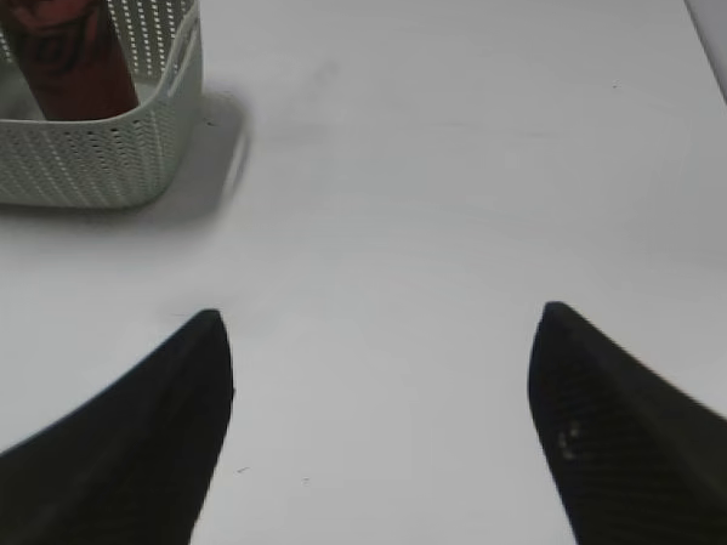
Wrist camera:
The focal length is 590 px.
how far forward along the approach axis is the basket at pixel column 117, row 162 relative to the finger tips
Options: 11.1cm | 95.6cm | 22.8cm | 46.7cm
22.8cm

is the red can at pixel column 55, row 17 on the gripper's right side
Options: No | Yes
No

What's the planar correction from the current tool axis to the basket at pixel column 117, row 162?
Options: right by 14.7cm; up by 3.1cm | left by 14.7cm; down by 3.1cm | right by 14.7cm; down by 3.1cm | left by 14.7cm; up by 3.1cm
left by 14.7cm; down by 3.1cm

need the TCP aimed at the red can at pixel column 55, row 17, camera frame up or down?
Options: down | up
up

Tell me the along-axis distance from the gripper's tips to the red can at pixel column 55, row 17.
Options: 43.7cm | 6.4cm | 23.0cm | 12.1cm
23.0cm

